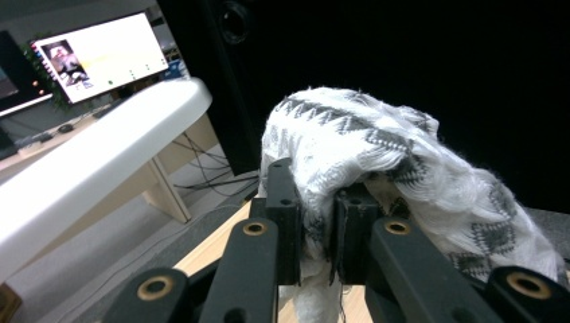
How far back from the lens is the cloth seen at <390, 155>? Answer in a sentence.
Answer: Relative to the camera, the cloth seen at <390, 155> sits at a depth of 8.1 centimetres.
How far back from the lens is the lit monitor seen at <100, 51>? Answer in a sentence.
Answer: Relative to the camera, the lit monitor seen at <100, 51> sits at a depth of 163.9 centimetres.
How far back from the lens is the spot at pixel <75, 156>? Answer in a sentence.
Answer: Relative to the camera, the spot at pixel <75, 156> sits at a depth of 8.9 centimetres.
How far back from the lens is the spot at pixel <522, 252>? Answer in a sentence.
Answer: Relative to the camera, the spot at pixel <522, 252> sits at a depth of 8.6 centimetres.
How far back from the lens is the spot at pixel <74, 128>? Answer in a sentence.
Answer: Relative to the camera, the spot at pixel <74, 128> sits at a depth of 148.7 centimetres.
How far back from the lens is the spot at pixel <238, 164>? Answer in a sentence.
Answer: Relative to the camera, the spot at pixel <238, 164> sits at a depth of 167.9 centimetres.
